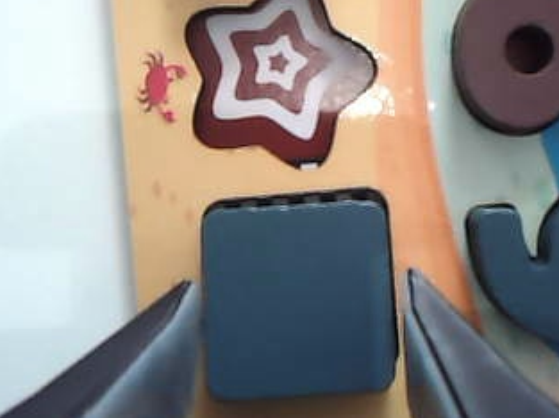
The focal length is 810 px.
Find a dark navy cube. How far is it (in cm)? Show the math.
Position in the image: (299, 322)
Edge pixels: (291, 197), (304, 395)
Size in the image = √((304 - 291)² + (395 - 197)²) = 198 px
Physical size ≈ 2.9 cm
Depth = focal length · physical size / size in the image = 810 · 2.9 / 198 = 11.9 cm
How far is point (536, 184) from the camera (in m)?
0.133
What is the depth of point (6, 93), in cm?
13.3
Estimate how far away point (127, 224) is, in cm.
13.7
